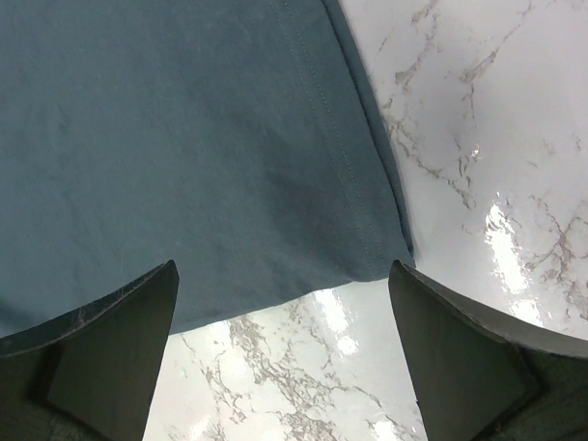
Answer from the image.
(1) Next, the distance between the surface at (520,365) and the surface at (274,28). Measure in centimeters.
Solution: 17.0 cm
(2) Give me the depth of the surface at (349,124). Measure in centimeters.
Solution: About 17.7 cm from the camera.
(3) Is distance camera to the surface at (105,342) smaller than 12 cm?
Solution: yes
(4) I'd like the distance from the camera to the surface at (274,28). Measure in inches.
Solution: Around 7.1 in.
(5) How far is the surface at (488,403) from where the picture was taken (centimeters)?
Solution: Around 7.8 cm.
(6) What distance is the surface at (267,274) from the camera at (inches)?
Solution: About 8.3 in.
